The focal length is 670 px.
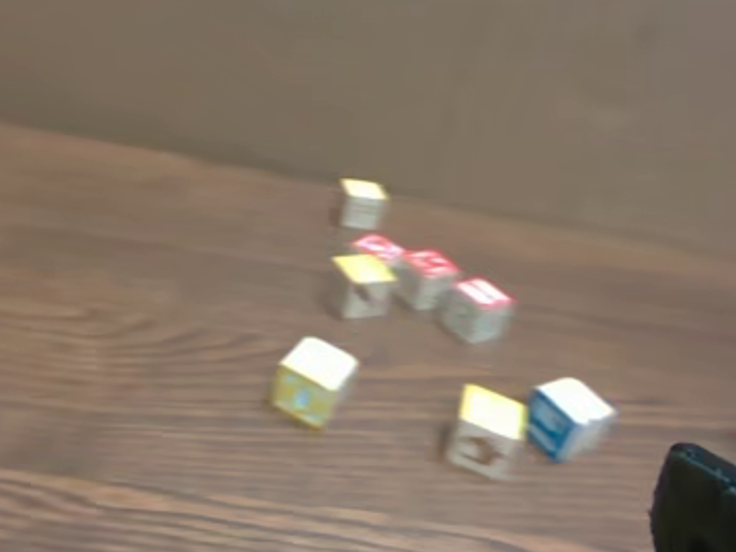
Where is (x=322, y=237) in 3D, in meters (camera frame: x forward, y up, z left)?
(0.526, 0.031, 0.037)

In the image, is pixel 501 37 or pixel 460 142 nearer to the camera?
pixel 501 37

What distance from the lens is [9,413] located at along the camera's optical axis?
0.982 ft

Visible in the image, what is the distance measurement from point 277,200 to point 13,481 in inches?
13.29

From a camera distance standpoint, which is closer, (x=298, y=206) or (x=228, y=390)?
(x=228, y=390)

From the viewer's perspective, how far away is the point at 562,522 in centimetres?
34.4

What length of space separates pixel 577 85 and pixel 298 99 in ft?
0.806

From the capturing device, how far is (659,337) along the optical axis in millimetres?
529

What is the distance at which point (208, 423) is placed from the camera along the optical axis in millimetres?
331

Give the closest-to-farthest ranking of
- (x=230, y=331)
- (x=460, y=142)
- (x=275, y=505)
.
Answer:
1. (x=275, y=505)
2. (x=230, y=331)
3. (x=460, y=142)

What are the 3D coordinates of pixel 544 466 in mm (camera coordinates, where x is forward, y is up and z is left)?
(373, -102, -93)

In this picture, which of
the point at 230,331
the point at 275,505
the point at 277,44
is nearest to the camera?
the point at 275,505

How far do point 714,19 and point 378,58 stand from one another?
283 mm

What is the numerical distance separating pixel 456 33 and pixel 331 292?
0.866ft

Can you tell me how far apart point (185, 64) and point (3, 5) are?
159mm

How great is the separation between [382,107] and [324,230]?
0.135 m

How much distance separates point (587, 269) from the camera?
1.962 ft

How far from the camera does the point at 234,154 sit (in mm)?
604

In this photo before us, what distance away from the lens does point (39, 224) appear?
0.436 meters

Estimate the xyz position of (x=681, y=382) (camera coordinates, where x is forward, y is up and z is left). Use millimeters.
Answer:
(483, -72, -212)

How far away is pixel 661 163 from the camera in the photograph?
649 mm

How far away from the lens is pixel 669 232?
2.272ft

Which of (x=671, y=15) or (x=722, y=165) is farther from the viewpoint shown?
(x=722, y=165)
